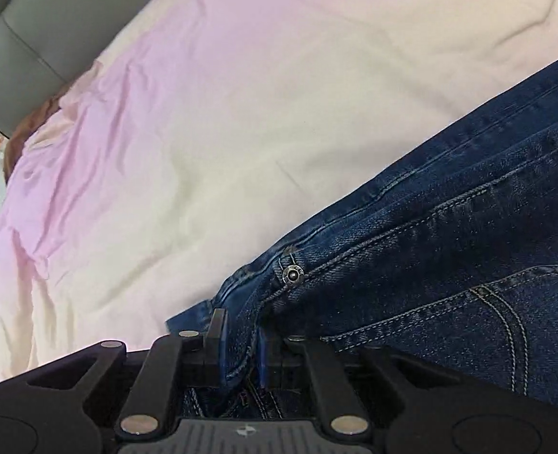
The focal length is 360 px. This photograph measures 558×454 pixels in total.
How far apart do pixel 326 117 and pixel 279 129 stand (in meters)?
0.038

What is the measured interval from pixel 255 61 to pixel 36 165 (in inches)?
16.87

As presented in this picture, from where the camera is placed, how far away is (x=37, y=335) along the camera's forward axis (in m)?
0.351

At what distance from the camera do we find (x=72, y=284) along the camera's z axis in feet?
1.103

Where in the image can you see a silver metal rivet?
[293, 273]

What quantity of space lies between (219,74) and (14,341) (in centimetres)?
43.4

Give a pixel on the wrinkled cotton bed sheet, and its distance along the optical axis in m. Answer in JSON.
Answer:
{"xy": [244, 82], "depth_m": 0.301}

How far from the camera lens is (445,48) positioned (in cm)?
21.4

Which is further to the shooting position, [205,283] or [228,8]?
[228,8]

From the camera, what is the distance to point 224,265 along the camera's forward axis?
0.243 m

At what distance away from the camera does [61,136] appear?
49.8cm

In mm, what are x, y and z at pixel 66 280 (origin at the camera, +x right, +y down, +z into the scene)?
(-239, 60, 346)

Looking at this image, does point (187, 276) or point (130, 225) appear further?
point (130, 225)

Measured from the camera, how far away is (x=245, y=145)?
0.273m

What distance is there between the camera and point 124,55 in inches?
18.51

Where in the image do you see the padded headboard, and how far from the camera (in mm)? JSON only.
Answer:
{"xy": [4, 25], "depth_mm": 545}

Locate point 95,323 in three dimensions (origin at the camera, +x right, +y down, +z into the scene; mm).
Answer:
(-171, 91, 292)

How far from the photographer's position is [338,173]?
0.733ft

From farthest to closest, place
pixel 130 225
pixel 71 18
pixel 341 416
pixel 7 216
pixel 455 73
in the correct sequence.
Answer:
pixel 71 18, pixel 7 216, pixel 130 225, pixel 455 73, pixel 341 416

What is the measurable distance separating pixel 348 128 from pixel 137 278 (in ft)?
0.679
